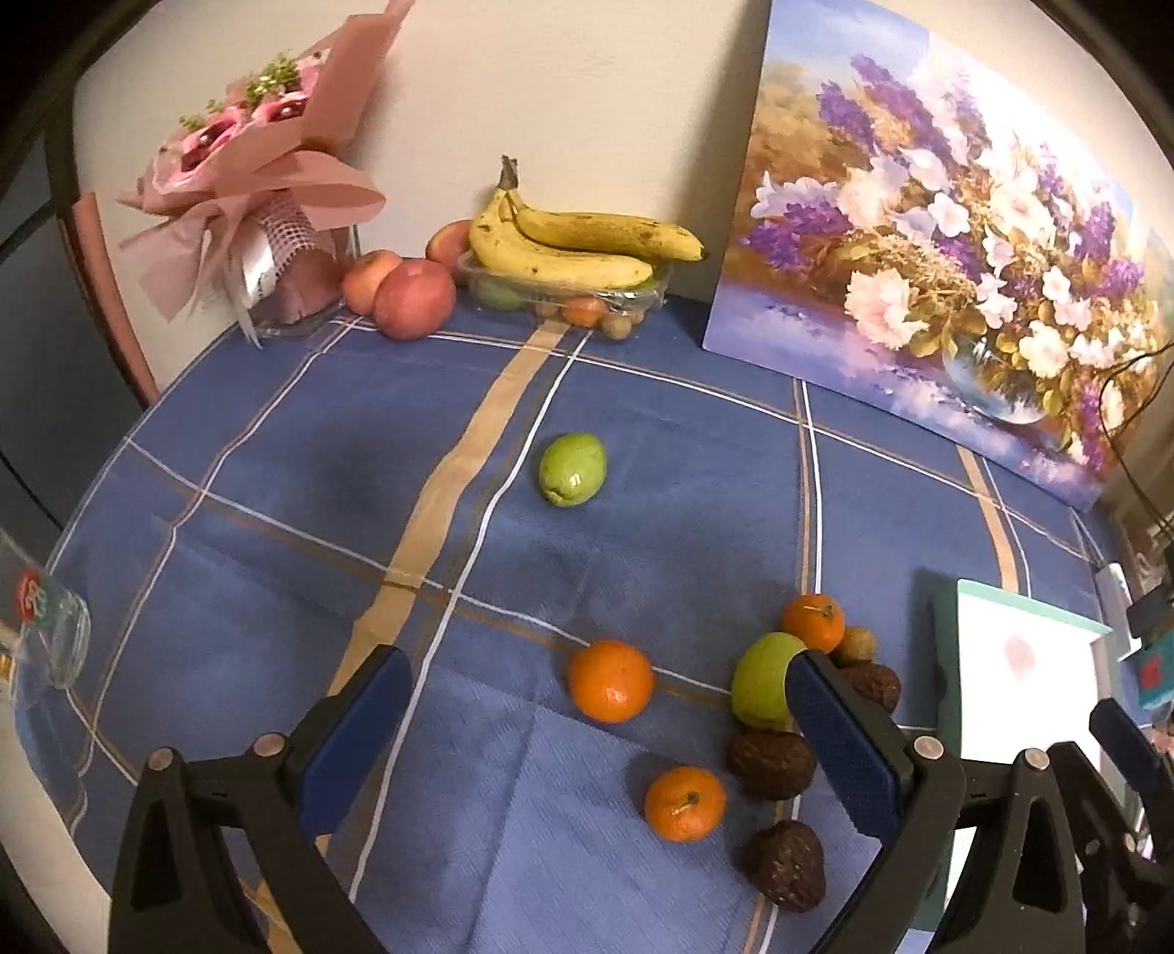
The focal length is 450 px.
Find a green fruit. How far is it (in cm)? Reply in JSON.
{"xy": [572, 468], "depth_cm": 25.2}
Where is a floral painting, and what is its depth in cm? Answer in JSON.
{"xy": [931, 253], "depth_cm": 25.3}
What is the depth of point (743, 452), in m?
0.30
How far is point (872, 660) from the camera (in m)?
0.22
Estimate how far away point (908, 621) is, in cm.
23.7
